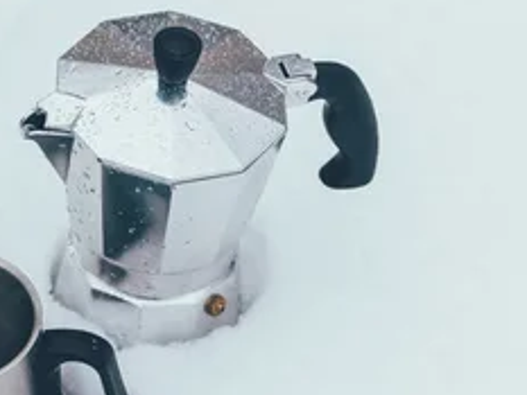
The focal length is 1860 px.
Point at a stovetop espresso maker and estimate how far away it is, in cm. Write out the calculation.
Pixel: (179, 165)
Opposite edges: (80, 310), (256, 48)
Size in the image = sqrt((256 - 80)**2 + (310 - 48)**2) = 316 px
Real size ~ 14.1 cm
Depth = focal length * real size / size in the image = 1860 * 14.1 / 316 = 83.0 cm
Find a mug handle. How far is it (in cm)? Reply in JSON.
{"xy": [109, 380], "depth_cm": 81.5}
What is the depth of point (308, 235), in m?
0.960
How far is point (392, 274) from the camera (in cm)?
93.8
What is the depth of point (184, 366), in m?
0.874
